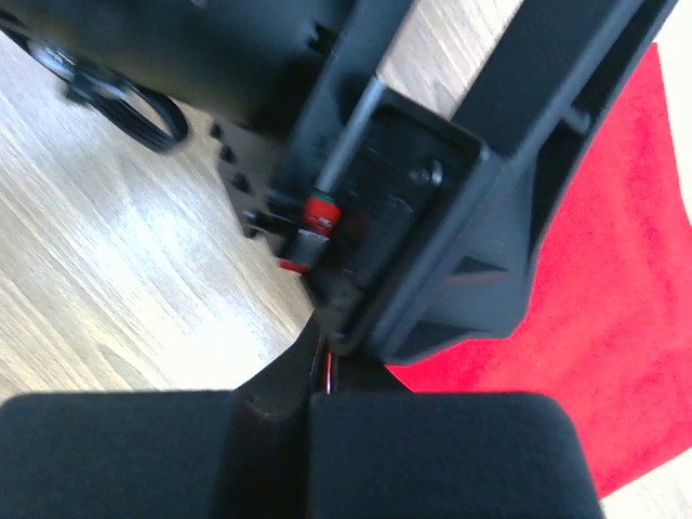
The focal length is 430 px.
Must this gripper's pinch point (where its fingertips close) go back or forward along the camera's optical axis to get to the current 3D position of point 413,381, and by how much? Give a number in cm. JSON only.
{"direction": "forward", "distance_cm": 8.2}

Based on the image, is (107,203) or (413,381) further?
(413,381)

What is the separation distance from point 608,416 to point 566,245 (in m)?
0.115

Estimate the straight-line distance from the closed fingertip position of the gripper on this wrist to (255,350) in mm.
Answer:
92

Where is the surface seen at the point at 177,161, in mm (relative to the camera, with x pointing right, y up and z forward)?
(-81, 48, 202)

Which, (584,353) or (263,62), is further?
(584,353)

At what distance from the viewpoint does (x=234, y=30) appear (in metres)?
0.076

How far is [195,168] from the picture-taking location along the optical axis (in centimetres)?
20.4

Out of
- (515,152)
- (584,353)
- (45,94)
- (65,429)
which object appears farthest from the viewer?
(584,353)

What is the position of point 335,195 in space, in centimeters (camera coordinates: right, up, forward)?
(-0.3, 1.5, 9.6)

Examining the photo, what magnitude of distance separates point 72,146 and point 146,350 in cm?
10.4

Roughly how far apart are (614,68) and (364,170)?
2.05 inches

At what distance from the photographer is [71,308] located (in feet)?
0.683

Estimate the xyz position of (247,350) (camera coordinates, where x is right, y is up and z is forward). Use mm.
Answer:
(-53, -46, 225)

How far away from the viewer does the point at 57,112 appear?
0.191 meters

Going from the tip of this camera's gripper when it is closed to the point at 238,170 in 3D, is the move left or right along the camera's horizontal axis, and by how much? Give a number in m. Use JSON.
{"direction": "left", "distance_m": 0.024}

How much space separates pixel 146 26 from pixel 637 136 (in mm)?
245

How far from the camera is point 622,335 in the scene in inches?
9.90

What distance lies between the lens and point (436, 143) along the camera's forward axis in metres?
0.081

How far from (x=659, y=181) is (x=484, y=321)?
0.184m

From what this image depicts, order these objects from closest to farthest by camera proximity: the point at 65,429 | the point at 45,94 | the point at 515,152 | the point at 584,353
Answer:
the point at 65,429 → the point at 515,152 → the point at 45,94 → the point at 584,353

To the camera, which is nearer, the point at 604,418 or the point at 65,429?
the point at 65,429

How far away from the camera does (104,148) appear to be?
19.7cm

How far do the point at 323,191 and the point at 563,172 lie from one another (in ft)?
0.179

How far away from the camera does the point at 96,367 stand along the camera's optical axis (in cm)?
21.5

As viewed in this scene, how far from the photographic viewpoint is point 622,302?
0.248 metres

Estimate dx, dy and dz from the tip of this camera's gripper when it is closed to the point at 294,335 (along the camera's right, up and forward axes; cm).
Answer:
(-2.3, -1.9, 7.7)
